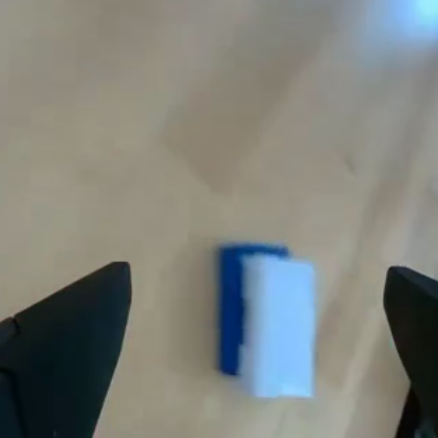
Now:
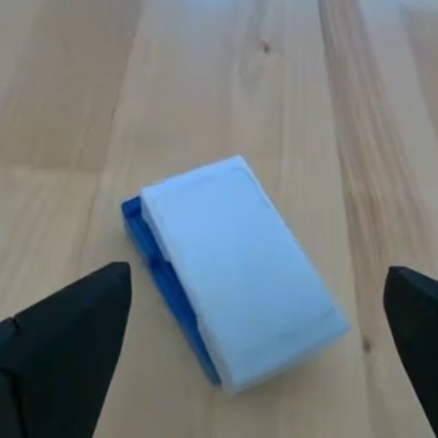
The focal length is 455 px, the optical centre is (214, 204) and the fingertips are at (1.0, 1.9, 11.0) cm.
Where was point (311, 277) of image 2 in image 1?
[309, 363]
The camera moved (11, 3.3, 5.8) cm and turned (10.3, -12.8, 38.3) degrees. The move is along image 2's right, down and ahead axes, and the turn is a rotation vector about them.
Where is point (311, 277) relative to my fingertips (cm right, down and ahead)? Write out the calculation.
Same point in image 1: (309, 363)
Lens distortion: small
Corrected for the turn = (309, 363) rotated by (-10.3, 12.8, -38.3) degrees = (551, 328)
Disparity in x = 551 − 311 = 240 px
Pixels from centre = 551 − 214 = 337 px
Depth = (focal length × move right − pixels from centre × move ahead) ÷ disparity = (455 × 11 − 337 × 5.8) ÷ 240 = (5005 − 1954.6) ÷ 240 = 3050.4 ÷ 240 = 12.7 cm
Right of the camera = (x − centre x) × depth ÷ focal length = (311 − 214) × 12.7 ÷ 455 = 2.7 cm
Down from the camera = (y − centre y) × depth ÷ focal length = (277 − 204) × 12.7 ÷ 455 = 2.0 cm
Offset = (right, down, depth) − fingertips = (2.7, 2.0, 12.7) − (1.0, 1.9, 11.0) = (1.7, 0.1, 1.7) cm
Between the fingers? no
